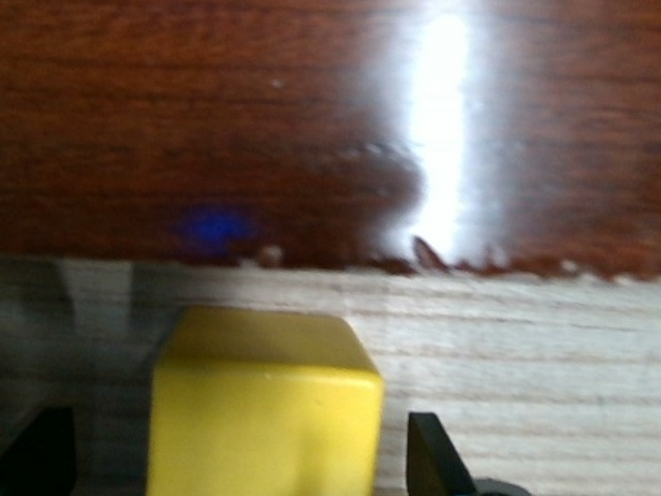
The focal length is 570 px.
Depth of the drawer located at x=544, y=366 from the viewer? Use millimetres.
That's 185mm.
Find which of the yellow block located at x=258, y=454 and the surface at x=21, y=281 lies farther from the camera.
The surface at x=21, y=281 is more distant.
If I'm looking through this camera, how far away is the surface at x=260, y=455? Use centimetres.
Estimated at 12.4cm.
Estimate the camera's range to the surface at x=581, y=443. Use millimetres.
The camera is 190mm from the surface at x=581, y=443.
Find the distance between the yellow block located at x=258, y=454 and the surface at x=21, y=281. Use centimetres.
Best guess: 8.9cm.
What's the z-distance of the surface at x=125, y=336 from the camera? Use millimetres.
166mm, roughly.
